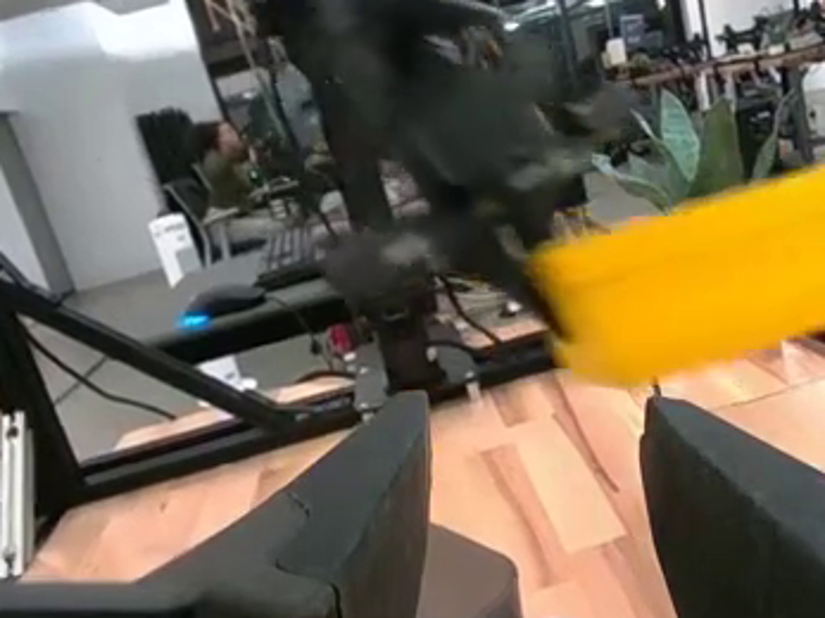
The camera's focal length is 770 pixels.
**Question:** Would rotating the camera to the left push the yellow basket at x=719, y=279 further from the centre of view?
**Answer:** yes

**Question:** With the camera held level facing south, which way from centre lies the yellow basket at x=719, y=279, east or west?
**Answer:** west

